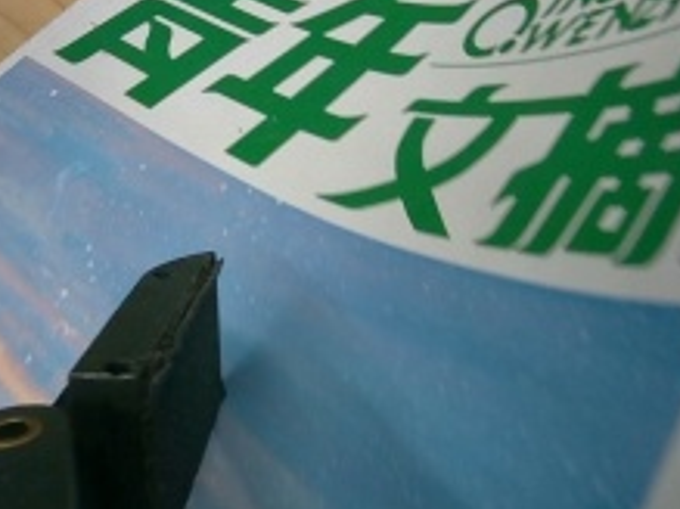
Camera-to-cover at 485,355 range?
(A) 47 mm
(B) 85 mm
(B)
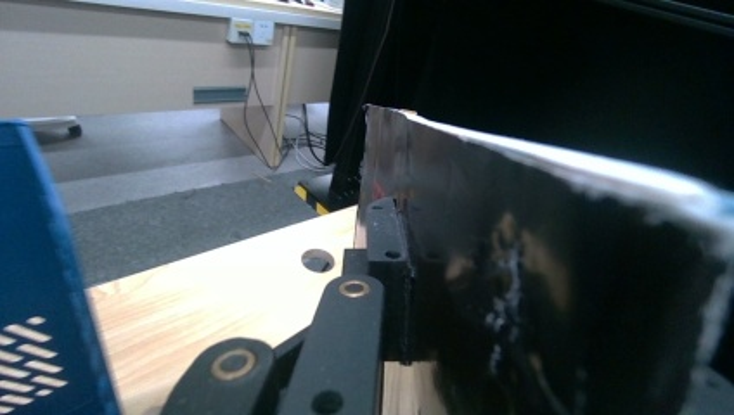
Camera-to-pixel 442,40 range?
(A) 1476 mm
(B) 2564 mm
(A)
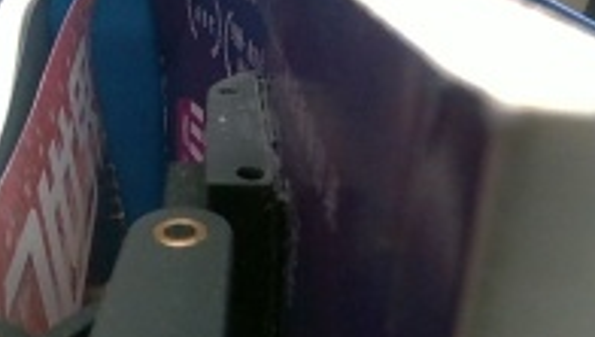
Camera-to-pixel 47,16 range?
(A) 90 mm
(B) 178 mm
(B)
